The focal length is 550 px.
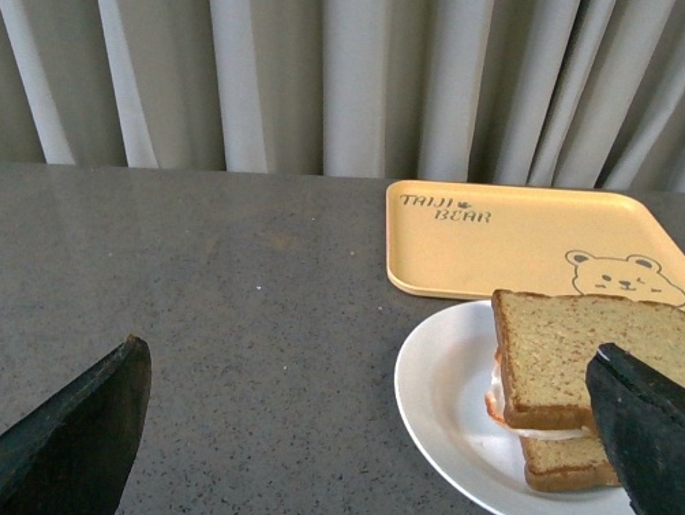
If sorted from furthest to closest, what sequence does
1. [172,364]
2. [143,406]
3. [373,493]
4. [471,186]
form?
[471,186]
[172,364]
[373,493]
[143,406]

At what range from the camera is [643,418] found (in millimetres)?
87

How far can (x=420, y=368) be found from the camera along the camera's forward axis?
15.82 inches

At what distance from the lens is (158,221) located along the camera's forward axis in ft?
2.02

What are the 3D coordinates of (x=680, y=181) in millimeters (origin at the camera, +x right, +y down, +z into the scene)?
(440, -100, 724)

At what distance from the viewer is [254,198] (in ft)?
2.19

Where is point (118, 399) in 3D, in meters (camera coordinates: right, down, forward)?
(-0.036, 0.022, 0.085)

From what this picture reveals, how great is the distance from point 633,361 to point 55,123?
28.96 inches

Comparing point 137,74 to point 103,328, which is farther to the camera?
point 137,74

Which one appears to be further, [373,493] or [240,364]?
[240,364]

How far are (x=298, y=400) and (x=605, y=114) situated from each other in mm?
506

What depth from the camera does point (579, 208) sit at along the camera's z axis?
0.67 meters

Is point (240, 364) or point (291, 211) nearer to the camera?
point (240, 364)

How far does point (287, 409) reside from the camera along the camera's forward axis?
1.304ft

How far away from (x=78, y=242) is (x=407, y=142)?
1.388 ft

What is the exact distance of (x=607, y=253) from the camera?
584mm

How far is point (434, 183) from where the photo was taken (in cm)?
70.1

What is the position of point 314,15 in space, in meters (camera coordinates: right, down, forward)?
(-0.032, -0.279, 0.618)

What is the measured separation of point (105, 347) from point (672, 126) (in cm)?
68.8

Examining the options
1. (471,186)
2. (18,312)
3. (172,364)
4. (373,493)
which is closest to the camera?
(373,493)

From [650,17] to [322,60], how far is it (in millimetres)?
354

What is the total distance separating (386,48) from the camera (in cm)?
61.8

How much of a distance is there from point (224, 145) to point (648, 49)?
0.51 meters
